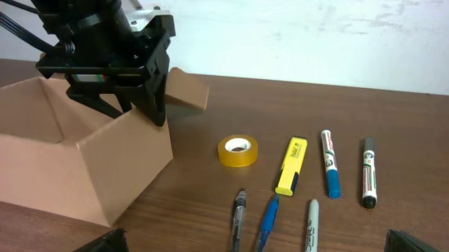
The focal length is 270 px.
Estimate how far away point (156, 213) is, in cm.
30.1
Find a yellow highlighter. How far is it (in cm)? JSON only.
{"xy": [295, 156], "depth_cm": 36.7}
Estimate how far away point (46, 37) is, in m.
0.655
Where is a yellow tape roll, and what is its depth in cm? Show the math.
Location: (238, 145)
Edges: (218, 150), (257, 150)
Apparent size = 257 − 218 = 39 px
True size ≈ 5.4 cm
Distance = focal length × true size / apparent size = 270 × 5.4 / 39 = 37.4 cm
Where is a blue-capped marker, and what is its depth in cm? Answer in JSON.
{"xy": [329, 155], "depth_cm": 36.5}
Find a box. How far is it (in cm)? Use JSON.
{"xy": [82, 158], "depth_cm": 22.4}
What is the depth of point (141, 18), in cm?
27.7
